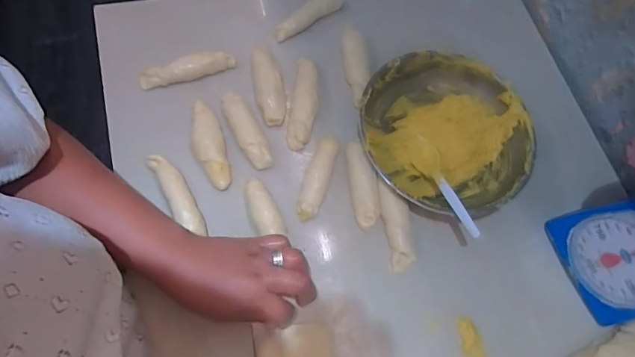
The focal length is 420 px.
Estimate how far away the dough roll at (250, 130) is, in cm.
48.9
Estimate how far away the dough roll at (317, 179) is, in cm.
47.5
